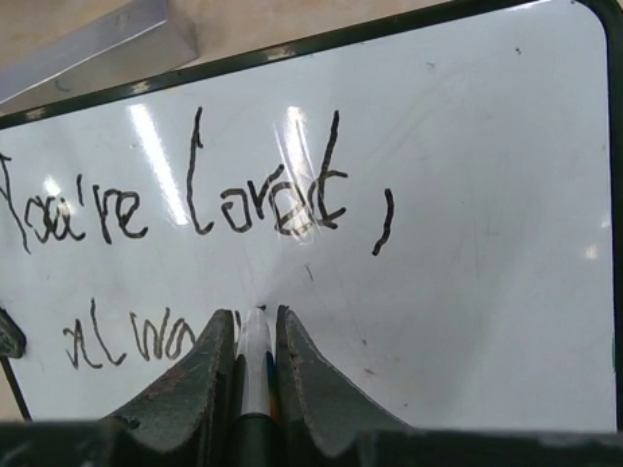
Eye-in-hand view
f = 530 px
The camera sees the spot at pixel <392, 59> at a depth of 174 millimetres.
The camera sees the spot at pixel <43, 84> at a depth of 397 millimetres.
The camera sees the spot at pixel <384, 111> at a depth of 180 millimetres.
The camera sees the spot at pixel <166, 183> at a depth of 212 millimetres.
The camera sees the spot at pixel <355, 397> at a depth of 86 millimetres.
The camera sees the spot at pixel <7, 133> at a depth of 229 millimetres.
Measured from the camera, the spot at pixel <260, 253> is 210 millimetres away.
